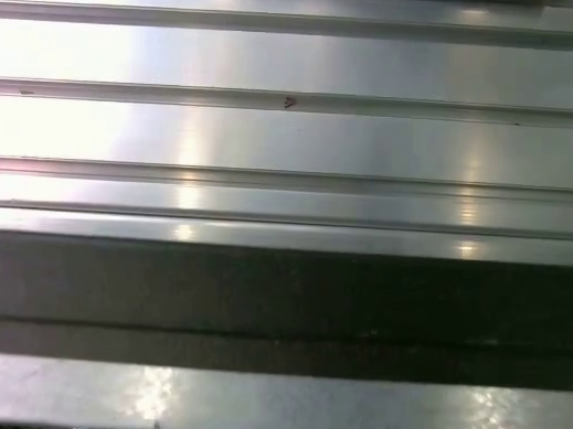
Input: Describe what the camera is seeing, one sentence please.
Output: A shiny silver metal surface with parallel grooves fills the upper part of the view, with a dark band and another strip of metal below it.
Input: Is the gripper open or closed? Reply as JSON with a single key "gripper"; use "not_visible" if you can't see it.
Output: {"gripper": "not_visible"}
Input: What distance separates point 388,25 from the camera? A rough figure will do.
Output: Approximately 9in
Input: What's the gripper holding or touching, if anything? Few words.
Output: Can't tell, no gripper in view
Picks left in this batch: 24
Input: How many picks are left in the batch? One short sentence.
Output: There are 24 picks left in the batch.
